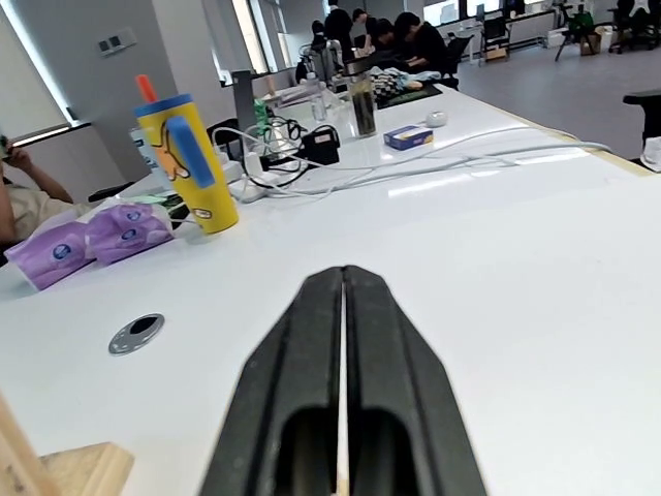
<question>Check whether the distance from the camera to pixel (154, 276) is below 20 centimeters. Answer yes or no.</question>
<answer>no</answer>
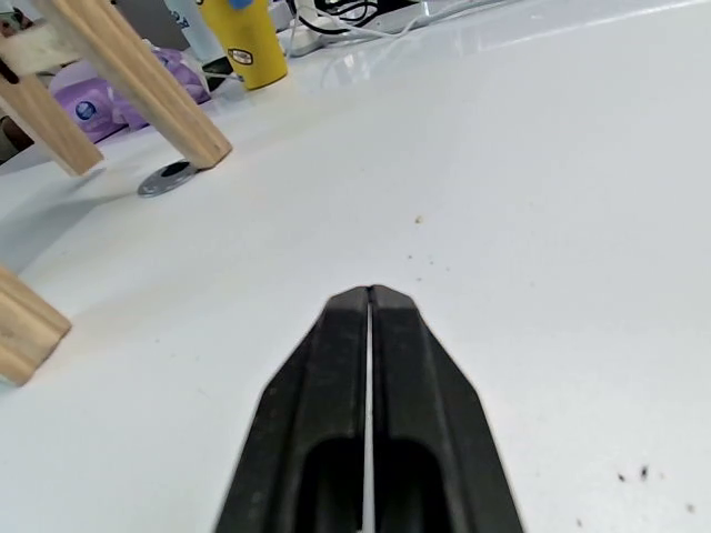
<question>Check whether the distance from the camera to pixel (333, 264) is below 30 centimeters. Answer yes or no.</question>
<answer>yes</answer>
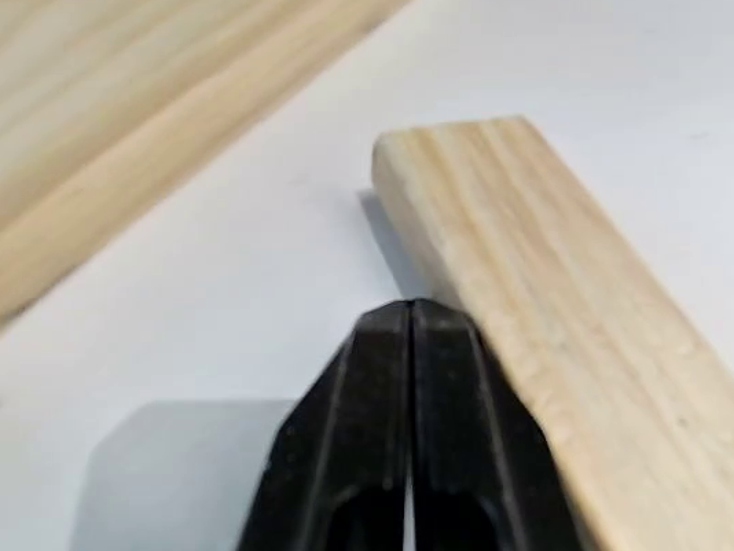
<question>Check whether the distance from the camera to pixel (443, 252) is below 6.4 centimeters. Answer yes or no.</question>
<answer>no</answer>
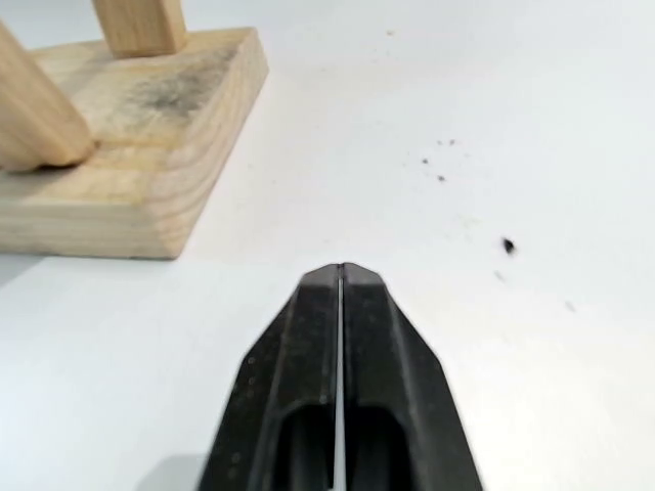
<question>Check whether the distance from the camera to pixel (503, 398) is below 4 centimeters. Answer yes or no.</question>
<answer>no</answer>
